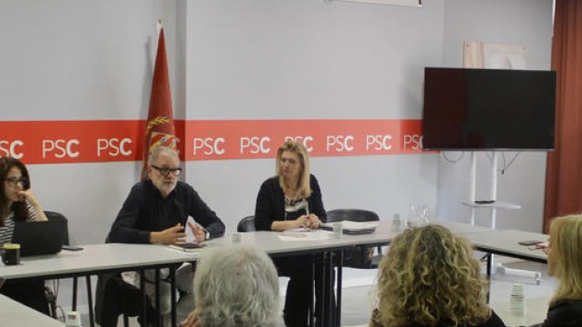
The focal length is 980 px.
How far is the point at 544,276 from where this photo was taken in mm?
8587

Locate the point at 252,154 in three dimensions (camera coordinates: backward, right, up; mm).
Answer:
(-7334, -284, 65)

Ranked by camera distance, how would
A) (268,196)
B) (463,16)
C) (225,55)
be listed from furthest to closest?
(463,16), (225,55), (268,196)

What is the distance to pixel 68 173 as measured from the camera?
665 cm

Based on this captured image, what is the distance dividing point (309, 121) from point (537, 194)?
2.82 m

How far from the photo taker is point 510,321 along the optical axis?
155 inches

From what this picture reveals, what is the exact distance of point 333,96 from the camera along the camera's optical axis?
774cm

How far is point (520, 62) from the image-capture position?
8935 mm

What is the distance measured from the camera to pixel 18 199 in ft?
16.9

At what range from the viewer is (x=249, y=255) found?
8.27 feet

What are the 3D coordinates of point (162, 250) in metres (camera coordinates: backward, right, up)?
(-5.23, -0.68, -0.46)

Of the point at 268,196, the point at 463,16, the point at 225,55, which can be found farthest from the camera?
the point at 463,16

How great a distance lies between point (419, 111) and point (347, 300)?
1.81 meters

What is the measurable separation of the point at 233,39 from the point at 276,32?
39cm

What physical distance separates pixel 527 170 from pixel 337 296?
3548mm

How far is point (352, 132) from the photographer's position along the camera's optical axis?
25.9 feet

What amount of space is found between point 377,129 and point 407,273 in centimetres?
532

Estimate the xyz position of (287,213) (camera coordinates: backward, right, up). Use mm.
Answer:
(-6042, -19, -308)

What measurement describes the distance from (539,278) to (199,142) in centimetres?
318

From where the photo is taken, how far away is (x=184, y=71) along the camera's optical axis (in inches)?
274

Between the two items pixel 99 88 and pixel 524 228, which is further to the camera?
pixel 524 228

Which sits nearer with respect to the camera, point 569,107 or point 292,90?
point 292,90
